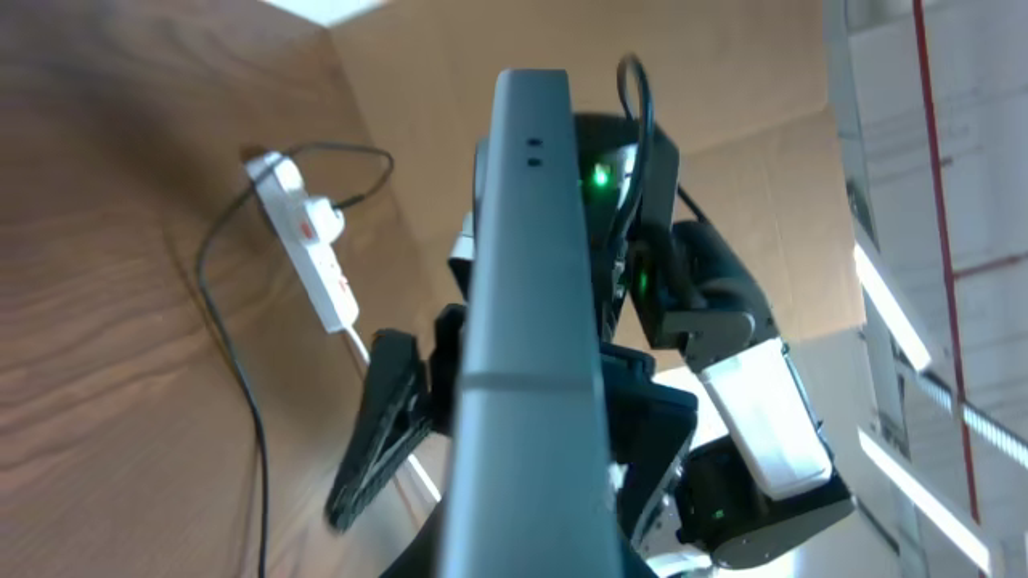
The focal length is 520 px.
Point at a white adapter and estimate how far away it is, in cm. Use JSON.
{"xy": [309, 223], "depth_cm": 54.9}
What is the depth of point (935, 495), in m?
3.146
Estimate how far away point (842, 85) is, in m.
3.071
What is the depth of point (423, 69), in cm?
91.9
